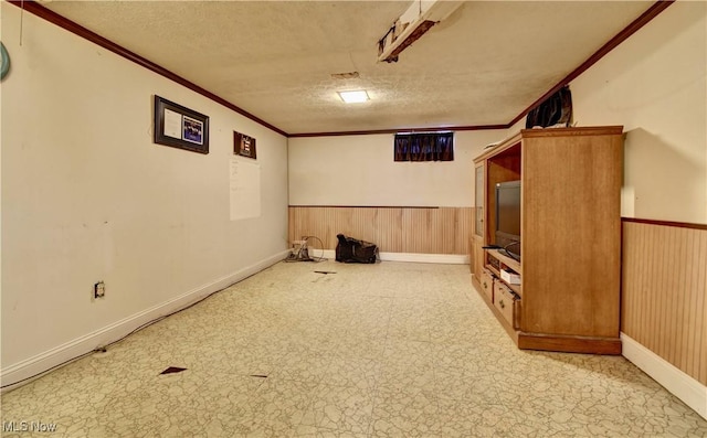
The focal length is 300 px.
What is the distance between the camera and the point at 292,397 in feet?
5.45

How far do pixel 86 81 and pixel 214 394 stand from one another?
92.6 inches

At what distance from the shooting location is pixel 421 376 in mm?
1862

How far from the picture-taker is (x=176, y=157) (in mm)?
2961

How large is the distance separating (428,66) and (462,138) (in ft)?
8.61

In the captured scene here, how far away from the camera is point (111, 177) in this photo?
2328mm

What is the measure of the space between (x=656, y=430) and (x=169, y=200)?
375cm

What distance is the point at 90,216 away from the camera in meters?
2.18

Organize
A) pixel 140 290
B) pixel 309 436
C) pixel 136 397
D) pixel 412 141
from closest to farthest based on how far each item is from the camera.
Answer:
pixel 309 436, pixel 136 397, pixel 140 290, pixel 412 141

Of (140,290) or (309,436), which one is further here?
(140,290)

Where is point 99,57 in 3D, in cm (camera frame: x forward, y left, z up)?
(224, 192, 122)

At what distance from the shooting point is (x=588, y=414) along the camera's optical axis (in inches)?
60.3

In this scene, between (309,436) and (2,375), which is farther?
(2,375)

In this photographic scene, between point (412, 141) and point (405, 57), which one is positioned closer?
point (405, 57)

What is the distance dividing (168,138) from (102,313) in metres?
1.61

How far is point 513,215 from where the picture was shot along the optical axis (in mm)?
2727

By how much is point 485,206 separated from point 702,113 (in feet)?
6.38

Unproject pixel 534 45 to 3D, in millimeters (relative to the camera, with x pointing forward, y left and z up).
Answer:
(2365, -1439, 1382)

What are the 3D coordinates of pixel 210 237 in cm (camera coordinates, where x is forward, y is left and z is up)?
(347, 167, -22)

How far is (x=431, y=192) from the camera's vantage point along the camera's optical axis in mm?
5266

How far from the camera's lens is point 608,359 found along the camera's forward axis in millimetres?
2078

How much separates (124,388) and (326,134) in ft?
15.3

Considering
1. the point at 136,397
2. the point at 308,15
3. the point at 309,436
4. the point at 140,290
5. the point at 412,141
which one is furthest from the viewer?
the point at 412,141
